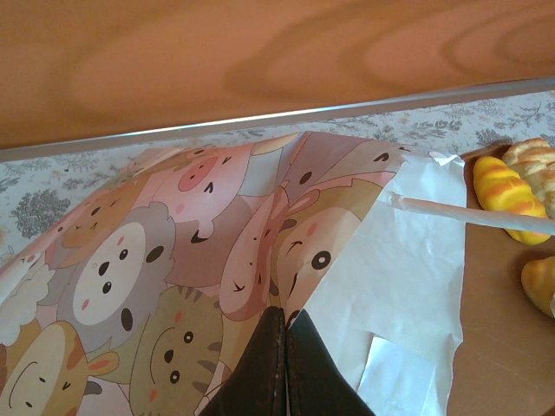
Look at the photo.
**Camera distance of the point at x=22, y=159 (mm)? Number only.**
415

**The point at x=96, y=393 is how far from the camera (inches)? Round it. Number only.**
7

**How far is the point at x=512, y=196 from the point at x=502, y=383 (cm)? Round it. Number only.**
20

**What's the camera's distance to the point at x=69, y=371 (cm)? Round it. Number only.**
19

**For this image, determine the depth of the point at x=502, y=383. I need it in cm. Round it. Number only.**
31

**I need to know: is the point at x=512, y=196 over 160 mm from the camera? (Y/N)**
Y

